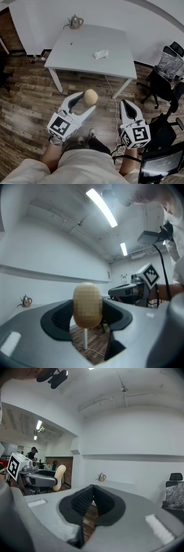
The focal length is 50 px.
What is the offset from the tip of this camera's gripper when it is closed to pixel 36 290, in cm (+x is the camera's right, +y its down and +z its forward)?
(-115.9, 26.8, 68.1)

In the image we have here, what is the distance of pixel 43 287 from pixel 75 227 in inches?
77.62

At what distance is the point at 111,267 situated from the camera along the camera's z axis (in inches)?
176.28

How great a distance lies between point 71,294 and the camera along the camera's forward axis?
1503 mm

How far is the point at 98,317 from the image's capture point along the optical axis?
82 mm

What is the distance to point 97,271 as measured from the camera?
263.9 centimetres

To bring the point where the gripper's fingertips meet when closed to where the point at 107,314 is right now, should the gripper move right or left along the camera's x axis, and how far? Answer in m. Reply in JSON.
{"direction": "right", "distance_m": 0.032}

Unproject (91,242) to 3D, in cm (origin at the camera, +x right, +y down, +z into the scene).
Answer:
(-1.4, -150.0, 218.6)

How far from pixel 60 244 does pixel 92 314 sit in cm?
177.7

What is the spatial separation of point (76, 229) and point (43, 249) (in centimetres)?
136.2

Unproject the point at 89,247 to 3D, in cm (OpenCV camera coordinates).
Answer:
(-9.5, -139.9, 249.7)

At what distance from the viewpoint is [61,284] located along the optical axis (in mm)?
1311

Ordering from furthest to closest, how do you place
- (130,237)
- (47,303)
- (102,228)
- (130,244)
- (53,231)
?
(130,244) > (130,237) > (102,228) > (53,231) > (47,303)

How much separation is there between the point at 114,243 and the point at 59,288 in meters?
3.177

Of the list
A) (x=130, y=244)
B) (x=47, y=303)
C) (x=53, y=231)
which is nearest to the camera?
(x=47, y=303)

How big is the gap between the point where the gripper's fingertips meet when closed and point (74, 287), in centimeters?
163.3

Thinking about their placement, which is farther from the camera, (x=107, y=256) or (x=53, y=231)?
(x=107, y=256)

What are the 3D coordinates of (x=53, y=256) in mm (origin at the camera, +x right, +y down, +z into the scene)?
(-934, -494, 1092)

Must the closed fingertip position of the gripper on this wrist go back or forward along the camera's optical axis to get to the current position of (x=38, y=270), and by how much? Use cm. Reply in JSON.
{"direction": "forward", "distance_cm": 66.5}

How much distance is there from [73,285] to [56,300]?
648mm

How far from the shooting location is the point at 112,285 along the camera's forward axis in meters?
4.151

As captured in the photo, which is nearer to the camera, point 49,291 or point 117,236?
point 49,291

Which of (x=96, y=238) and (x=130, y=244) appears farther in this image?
(x=130, y=244)

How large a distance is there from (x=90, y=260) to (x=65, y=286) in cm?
147.7

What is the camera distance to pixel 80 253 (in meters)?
1.878

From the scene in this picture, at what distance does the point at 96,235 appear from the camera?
2.021m

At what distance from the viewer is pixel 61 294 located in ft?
4.085
